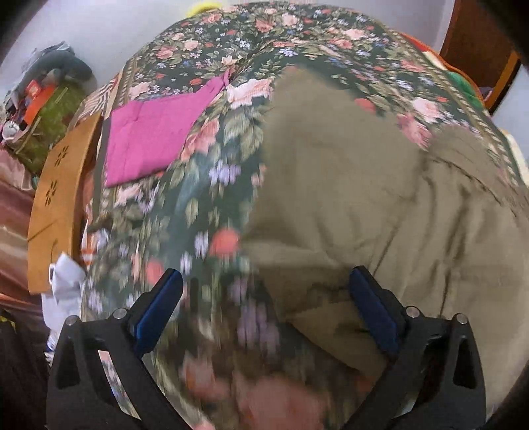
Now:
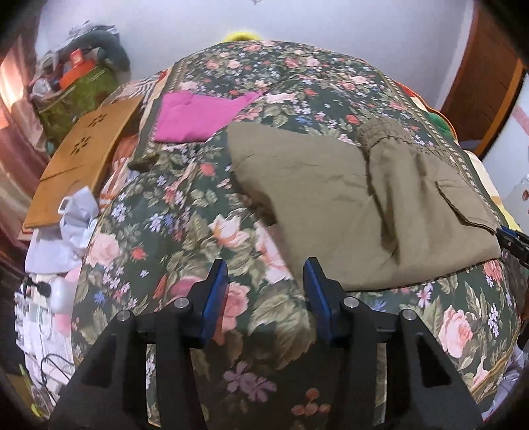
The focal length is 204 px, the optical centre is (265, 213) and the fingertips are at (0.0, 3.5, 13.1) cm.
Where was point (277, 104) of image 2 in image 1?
[243, 110]
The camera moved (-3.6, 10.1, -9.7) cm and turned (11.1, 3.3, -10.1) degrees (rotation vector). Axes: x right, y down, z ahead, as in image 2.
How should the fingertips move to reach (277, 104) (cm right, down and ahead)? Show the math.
Match in image 1: (243, 110)
Lens distortion: too large to triangulate
Depth ≈ 28.3 cm
Right of the camera ≈ 1.9 cm
Down from the camera ≈ -16.8 cm
Offset = (right, down, depth) − fingertips = (1.9, -16.8, 28.3) − (0.0, 3.5, 13.1) = (1.9, -20.3, 15.2) cm
Would the fingertips close on that exact spot? no
